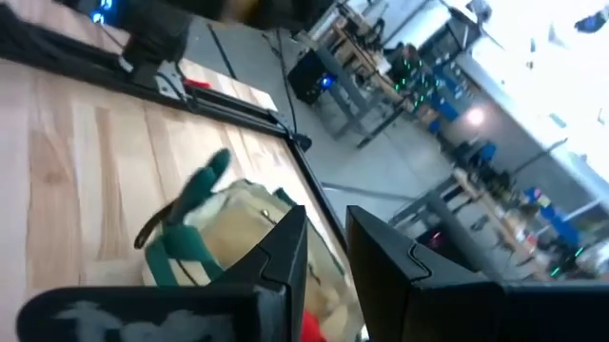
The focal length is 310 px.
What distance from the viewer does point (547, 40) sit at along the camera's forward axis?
3.745m

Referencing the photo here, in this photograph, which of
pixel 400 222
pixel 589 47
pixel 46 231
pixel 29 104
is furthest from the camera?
pixel 589 47

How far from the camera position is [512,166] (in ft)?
12.949

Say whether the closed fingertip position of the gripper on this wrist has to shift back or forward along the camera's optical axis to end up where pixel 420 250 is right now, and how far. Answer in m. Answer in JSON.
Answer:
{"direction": "back", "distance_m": 0.038}

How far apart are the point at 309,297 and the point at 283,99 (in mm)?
3062

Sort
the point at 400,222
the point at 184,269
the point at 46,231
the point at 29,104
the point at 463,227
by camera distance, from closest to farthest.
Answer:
the point at 184,269 < the point at 46,231 < the point at 29,104 < the point at 463,227 < the point at 400,222

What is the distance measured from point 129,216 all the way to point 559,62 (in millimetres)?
4912

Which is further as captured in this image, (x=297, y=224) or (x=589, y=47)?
(x=589, y=47)

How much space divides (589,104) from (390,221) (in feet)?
9.446

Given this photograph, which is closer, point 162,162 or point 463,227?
point 162,162

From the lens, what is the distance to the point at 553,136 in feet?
12.560

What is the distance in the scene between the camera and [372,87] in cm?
345.0

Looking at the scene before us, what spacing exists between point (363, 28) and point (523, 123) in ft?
7.932

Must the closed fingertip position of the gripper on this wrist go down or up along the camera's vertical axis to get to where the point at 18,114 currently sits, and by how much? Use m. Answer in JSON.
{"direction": "up", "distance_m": 0.081}

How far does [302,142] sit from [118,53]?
1.382ft

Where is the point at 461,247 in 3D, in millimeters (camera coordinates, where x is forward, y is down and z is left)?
(2630, 668, -1343)

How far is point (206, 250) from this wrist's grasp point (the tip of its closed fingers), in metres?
0.152

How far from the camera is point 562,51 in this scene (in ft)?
12.108

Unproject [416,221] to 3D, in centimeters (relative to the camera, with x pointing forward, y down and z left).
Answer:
(316.0, 53.7, -115.0)

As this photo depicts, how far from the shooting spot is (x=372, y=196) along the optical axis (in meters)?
3.259

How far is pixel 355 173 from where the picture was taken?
333.6cm

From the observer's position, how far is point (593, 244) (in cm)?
333.7

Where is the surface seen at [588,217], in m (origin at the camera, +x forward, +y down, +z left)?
(3.457, 0.541, -3.213)

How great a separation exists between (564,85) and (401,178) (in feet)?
7.344

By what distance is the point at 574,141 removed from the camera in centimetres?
372.8

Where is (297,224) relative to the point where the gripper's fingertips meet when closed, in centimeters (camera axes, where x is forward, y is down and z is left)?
(-2.2, -0.3, 1.2)

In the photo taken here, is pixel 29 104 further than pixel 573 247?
No
